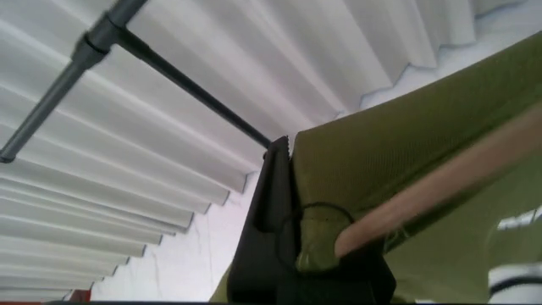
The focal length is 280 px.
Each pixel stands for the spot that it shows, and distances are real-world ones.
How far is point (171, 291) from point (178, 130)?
107.8 cm

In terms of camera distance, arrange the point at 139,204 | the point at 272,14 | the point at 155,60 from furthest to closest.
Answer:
1. the point at 139,204
2. the point at 272,14
3. the point at 155,60

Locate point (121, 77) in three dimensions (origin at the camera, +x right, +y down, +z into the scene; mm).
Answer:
(-560, -284, 1030)

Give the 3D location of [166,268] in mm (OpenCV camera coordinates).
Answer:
(-699, 786, 1842)

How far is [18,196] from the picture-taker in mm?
1345

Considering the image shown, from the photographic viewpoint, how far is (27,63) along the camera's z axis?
3.029 feet

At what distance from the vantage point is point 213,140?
1404 millimetres

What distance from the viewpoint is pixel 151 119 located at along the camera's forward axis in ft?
4.046

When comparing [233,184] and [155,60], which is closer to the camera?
[155,60]

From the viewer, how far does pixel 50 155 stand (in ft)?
3.949

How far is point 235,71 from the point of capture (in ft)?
3.796

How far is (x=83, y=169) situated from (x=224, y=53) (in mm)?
895

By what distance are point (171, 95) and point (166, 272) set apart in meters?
1.275

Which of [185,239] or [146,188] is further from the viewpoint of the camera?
[185,239]

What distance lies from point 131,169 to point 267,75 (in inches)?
32.17

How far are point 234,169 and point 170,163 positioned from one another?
370 mm

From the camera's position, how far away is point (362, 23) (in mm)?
1071

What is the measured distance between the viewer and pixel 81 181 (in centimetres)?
138.3

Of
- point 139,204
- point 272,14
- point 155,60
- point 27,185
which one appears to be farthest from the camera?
point 139,204

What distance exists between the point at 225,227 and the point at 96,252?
1000mm

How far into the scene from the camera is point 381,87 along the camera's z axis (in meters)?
1.372

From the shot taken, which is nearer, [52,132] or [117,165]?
[52,132]

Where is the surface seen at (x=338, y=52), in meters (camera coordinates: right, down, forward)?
(0.295, -0.434, 1.185)
